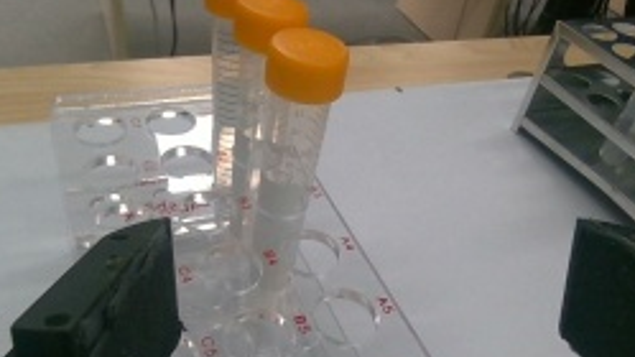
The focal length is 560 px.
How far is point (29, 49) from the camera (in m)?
1.657
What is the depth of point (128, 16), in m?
1.766
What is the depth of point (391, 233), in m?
0.275
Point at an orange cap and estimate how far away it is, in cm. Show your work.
Position in the image: (307, 52)
Endpoints: (266, 66), (345, 66)
Size in pixels = 345 - 266 = 79 px
Physical size ~ 1.9 cm
Depth = focal length * physical size / size in pixels = 560 * 1.9 / 79 = 13.5 cm
